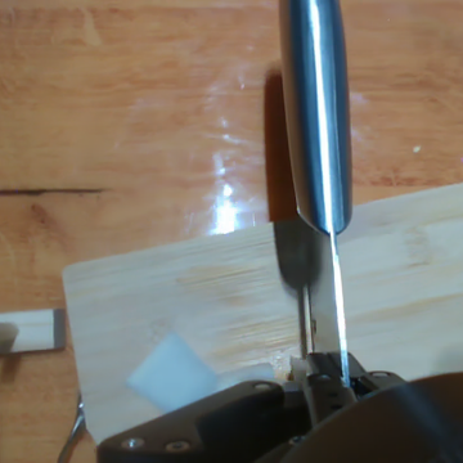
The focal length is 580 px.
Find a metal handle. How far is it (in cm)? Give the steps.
Pixel: (317, 91)
Opposite edges: (287, 118), (349, 115)
Size in the image = √((349 - 287)² + (118 - 115)²) = 62 px
Physical size ≈ 2.0 cm
Depth = focal length · physical size / size in the image = 580 · 2.0 / 62 = 18.7 cm
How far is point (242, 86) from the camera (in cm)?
31.9
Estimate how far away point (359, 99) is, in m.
0.317
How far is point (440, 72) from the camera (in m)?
0.319
